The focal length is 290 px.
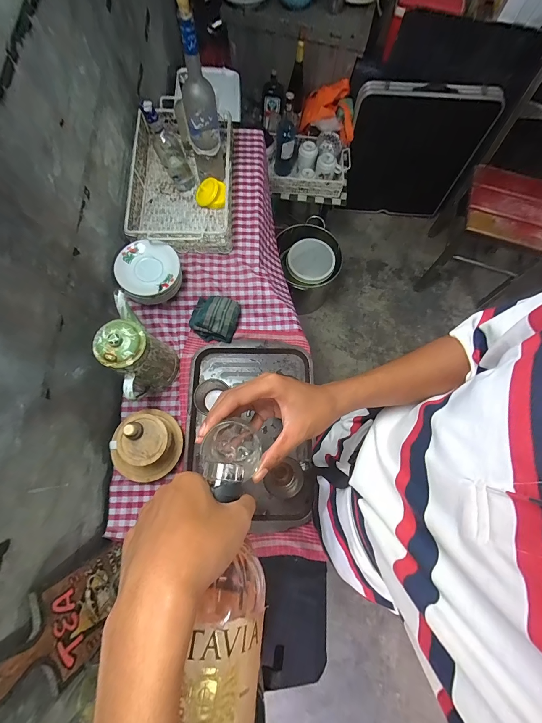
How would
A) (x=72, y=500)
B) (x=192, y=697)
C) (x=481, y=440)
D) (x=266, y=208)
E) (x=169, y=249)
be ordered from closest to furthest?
1. (x=192, y=697)
2. (x=481, y=440)
3. (x=72, y=500)
4. (x=169, y=249)
5. (x=266, y=208)

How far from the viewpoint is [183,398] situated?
0.718m

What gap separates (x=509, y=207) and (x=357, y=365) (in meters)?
0.957

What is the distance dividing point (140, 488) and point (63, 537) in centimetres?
15.6

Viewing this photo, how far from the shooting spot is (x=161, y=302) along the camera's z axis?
750mm

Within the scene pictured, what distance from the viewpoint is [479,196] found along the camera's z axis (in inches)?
51.28

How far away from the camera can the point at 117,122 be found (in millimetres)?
747

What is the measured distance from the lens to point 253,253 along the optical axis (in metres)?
0.805

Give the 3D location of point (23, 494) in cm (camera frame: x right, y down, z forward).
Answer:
(-37.7, 20.2, 45.0)

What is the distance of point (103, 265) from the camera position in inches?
26.62

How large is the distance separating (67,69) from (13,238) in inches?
14.77

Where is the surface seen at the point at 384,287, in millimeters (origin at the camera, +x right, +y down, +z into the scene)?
(655, -427, 1699)

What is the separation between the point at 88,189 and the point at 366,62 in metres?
1.228

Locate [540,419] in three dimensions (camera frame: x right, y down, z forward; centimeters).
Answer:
(17.3, 3.7, 18.9)

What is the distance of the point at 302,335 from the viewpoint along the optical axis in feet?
2.565

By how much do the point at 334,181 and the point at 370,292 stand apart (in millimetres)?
642

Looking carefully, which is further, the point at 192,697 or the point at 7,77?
the point at 7,77

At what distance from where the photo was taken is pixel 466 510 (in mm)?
209

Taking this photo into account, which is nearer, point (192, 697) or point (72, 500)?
point (192, 697)

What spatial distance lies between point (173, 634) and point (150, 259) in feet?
2.413

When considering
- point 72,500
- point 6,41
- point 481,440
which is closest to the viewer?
point 481,440

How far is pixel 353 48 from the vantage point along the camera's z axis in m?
1.110

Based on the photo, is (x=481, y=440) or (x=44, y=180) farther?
(x=44, y=180)
